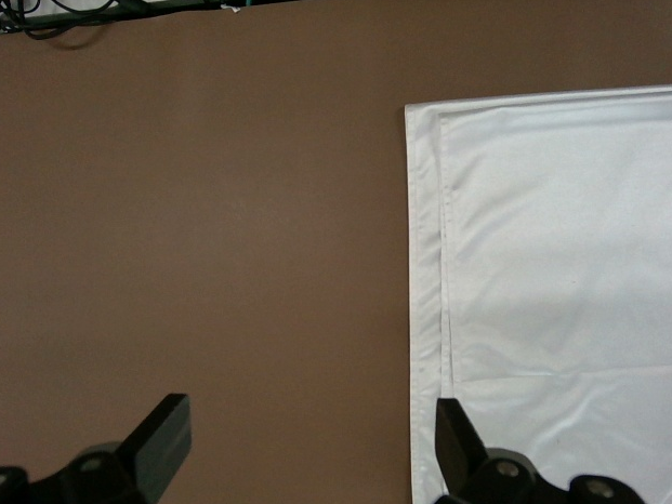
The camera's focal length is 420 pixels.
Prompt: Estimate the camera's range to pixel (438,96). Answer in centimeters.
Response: Somewhere near 55.1 centimeters.

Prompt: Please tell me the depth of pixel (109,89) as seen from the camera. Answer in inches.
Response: 23.4 inches.

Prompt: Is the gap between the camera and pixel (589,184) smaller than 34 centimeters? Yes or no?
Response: no

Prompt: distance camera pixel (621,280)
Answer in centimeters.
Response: 53.5 centimeters, roughly.

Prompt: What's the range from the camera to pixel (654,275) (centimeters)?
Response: The depth is 53.1 centimeters.

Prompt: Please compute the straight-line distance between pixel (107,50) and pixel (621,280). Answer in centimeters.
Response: Roughly 76.4 centimeters.

